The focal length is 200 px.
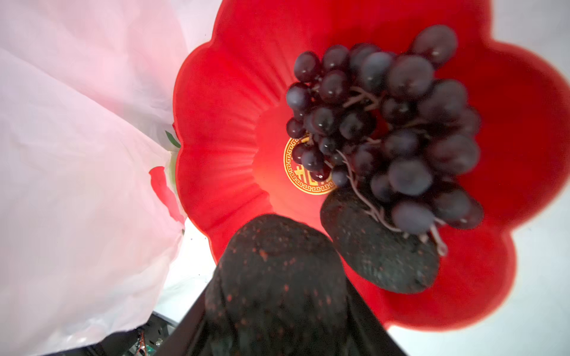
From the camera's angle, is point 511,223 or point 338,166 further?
point 338,166

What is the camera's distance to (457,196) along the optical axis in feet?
0.32

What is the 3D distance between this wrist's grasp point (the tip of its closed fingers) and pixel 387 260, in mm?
68

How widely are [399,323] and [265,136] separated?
17.5 centimetres

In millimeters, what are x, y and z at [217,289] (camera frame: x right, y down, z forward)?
(-20, 37, 66)

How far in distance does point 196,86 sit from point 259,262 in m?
0.16

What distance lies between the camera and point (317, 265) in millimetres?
68

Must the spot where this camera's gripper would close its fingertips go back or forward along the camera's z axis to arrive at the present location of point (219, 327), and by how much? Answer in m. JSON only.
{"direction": "back", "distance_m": 0.035}

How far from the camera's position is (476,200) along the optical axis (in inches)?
4.11

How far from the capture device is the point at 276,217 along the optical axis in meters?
0.09

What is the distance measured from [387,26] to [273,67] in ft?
0.29

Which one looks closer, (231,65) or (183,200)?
(231,65)

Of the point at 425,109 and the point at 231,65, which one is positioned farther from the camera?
the point at 231,65

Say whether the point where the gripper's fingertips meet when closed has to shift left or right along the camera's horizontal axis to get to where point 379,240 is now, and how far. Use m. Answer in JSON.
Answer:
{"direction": "right", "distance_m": 0.060}

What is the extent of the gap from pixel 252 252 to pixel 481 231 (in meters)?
0.13

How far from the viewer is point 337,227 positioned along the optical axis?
5.55 inches

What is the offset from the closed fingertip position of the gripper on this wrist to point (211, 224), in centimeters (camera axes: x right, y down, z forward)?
(-6.8, -0.1, 10.6)

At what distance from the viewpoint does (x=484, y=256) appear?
0.11 meters

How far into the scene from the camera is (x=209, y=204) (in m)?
0.21

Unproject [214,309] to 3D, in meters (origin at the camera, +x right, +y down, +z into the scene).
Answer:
(-0.020, 0.041, 0.063)

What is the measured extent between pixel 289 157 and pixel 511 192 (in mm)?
145

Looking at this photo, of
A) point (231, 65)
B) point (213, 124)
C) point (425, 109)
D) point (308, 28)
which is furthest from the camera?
point (213, 124)

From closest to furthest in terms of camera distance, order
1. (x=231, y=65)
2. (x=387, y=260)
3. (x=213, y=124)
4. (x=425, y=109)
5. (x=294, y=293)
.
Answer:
(x=294, y=293) → (x=425, y=109) → (x=387, y=260) → (x=231, y=65) → (x=213, y=124)

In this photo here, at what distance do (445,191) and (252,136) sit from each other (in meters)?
0.16

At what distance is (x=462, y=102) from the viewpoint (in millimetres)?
89

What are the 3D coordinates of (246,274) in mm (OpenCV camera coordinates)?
(-11, 32, 65)

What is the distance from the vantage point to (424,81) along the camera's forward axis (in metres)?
0.09
